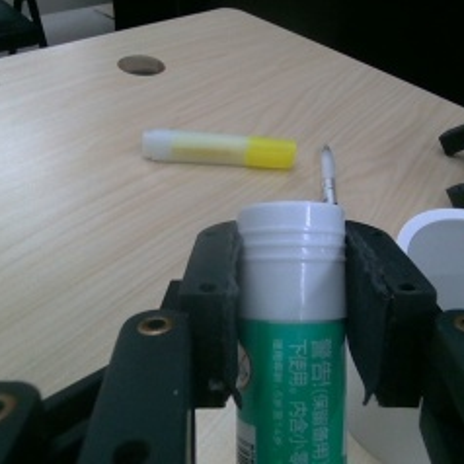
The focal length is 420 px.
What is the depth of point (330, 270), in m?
0.092
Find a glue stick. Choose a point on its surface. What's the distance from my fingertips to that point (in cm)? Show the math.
Where the fingertips would meet: pixel (285, 258), depth ≈ 11.4 cm
Glue stick: pixel (170, 145), depth ≈ 32.6 cm
Ahead = object depth − fingertip depth = 32.6 − 11.4 = 21.2 cm
Right of the fingertips ≈ -7.1 cm
Down from the fingertips ≈ -7.3 cm
Total distance = √(ahead² + right² + down²) = √(21.2² + (-7.1)² + (-7.3)²) = 23.5 cm
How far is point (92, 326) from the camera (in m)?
0.229
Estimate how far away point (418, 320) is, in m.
0.073
